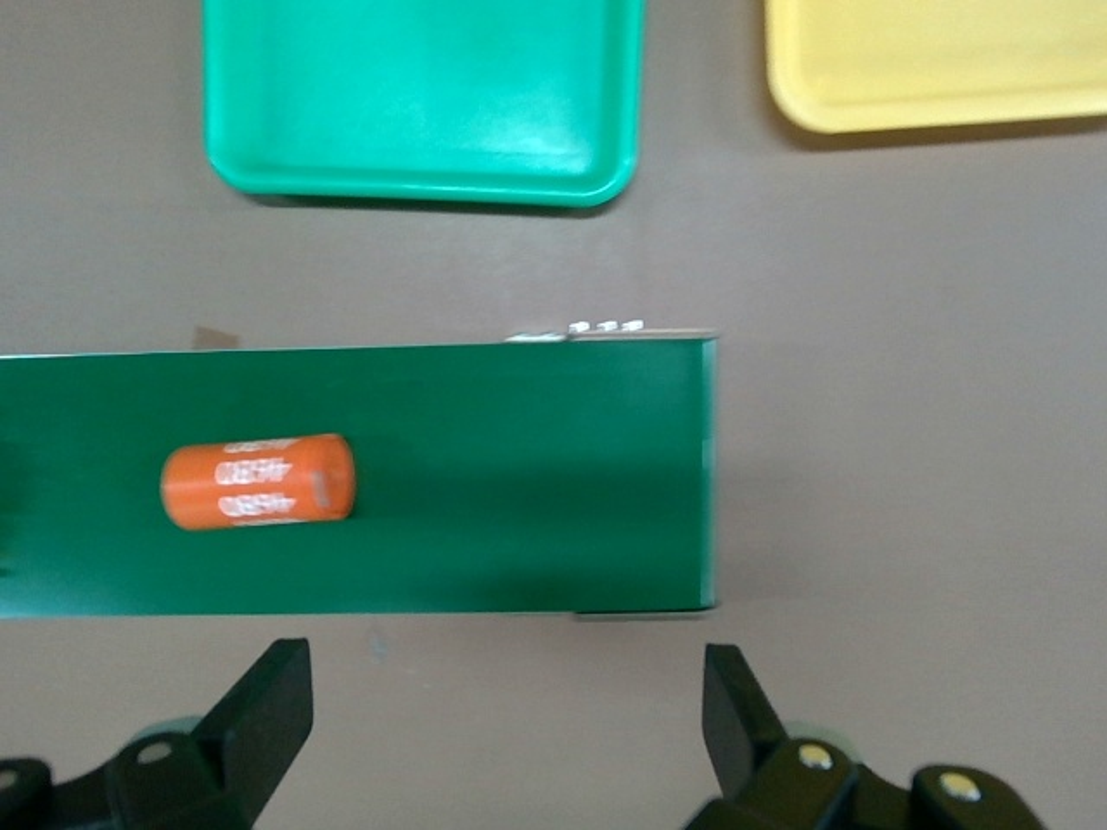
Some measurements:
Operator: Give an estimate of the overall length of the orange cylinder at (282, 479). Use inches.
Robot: About 3.8 inches, I think.
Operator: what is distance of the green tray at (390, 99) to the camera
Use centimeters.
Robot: Roughly 40.9 centimeters.
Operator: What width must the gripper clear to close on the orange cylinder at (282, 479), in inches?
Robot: Probably around 1.7 inches.
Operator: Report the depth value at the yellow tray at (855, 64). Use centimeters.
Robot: Its depth is about 39.9 centimeters.
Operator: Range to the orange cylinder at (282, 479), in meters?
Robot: Close to 0.340 meters.
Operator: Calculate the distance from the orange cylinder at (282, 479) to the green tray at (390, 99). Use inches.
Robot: My estimate is 9.5 inches.
